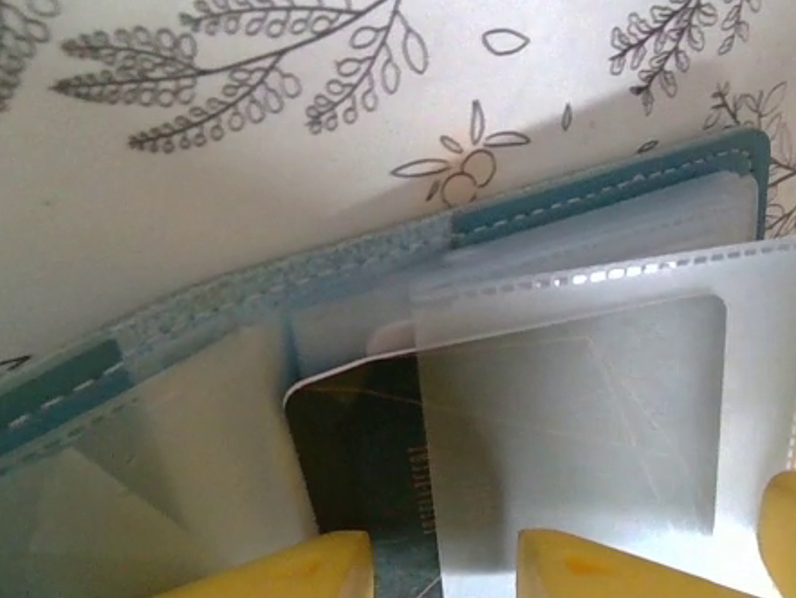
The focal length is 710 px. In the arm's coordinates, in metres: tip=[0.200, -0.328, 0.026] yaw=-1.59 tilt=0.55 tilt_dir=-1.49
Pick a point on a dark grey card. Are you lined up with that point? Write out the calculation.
Dark grey card: pixel (361, 456)
Where the gripper would land: (441, 557)
Error right in the image ≈ -0.008 m
Error up in the image ≈ 0.018 m
Image right, in the arm's axes = (cos(yaw), sin(yaw)) = (cos(-1.59), sin(-1.59)) = (-0.019, -1.000)
Image up, in the arm's axes = (-sin(yaw), cos(yaw)) = (1.000, -0.019)
Move = error right × image right + error up × image up = -0.008 × (-0.019, -1.000) + 0.018 × (1.000, -0.019) = (0.018, 0.008) m
Target = tip + move = (0.200, -0.328) + (0.018, 0.008) = (0.218, -0.320) m
Distance to move = √(0.018² + 0.008²) = 0.01970 m
Lined up (within 0.02 m)? 0.01970 < 0.02, so yes
